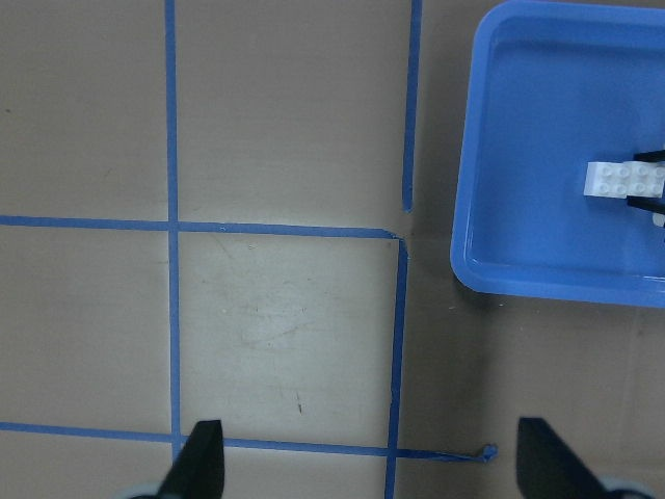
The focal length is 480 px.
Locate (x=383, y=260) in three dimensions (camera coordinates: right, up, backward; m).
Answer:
(0.050, -0.009, -0.498)

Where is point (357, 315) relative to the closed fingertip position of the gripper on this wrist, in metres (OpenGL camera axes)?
(0.012, -0.010, -0.348)

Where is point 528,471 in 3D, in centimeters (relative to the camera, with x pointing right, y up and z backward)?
(5.5, -6.3, -13.7)

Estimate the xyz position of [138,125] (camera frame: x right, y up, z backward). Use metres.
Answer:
(-0.201, 0.129, -0.494)

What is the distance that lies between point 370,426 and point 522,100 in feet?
1.218

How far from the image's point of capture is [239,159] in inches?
19.40

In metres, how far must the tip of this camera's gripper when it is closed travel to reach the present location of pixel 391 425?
0.390

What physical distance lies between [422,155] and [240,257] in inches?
8.43

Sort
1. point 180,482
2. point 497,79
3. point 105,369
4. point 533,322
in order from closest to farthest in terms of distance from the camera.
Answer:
point 180,482
point 497,79
point 533,322
point 105,369

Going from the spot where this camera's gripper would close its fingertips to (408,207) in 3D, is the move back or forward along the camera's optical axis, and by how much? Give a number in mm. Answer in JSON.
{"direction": "forward", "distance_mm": 329}

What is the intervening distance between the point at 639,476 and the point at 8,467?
711 mm

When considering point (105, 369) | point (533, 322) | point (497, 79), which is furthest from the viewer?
point (105, 369)

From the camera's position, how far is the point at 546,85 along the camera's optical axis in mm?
464

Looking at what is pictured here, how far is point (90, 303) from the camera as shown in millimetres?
525

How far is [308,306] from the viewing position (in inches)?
20.08

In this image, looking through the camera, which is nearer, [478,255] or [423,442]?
[478,255]

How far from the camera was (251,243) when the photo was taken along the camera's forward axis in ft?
1.654

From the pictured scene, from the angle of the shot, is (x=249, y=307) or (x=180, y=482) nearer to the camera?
(x=180, y=482)

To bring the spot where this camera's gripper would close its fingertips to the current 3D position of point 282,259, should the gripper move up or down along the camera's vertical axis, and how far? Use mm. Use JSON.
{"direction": "up", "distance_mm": 49}

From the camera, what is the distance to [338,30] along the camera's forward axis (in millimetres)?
468

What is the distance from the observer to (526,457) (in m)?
0.139

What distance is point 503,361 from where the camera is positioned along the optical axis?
50.6 cm

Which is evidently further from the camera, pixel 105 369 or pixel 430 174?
pixel 105 369

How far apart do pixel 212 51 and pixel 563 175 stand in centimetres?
36.8

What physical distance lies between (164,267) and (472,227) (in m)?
0.324

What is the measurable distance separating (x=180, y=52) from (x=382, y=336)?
35.5 centimetres

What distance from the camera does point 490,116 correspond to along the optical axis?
1.545 feet
